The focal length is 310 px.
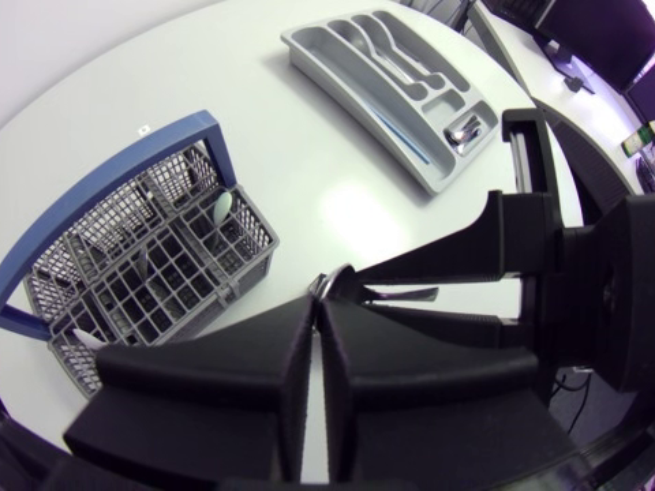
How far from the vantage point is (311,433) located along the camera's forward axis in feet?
1.015

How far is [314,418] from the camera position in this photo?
12.41 inches

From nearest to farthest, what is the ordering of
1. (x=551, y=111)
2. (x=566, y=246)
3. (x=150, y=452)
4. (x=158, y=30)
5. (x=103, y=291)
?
(x=150, y=452) → (x=566, y=246) → (x=103, y=291) → (x=158, y=30) → (x=551, y=111)

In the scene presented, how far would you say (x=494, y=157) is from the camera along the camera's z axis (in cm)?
50.9

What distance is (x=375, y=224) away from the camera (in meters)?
0.407

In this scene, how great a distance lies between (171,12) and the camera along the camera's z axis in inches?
17.81

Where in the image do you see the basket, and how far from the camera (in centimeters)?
[152,261], 22.0 centimeters

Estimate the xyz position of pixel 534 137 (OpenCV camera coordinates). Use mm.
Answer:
(92, -46, 108)

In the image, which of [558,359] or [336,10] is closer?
[558,359]

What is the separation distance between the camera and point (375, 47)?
524 millimetres

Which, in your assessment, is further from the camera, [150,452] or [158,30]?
[158,30]

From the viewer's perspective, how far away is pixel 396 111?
0.461 metres

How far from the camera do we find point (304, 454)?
0.980 ft

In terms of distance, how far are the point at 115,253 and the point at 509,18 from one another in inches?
55.00

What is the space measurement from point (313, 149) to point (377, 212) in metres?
0.126

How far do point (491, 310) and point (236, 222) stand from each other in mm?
377

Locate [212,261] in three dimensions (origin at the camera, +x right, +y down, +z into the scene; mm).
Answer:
(-89, 13, 229)

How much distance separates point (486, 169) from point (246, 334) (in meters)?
0.549
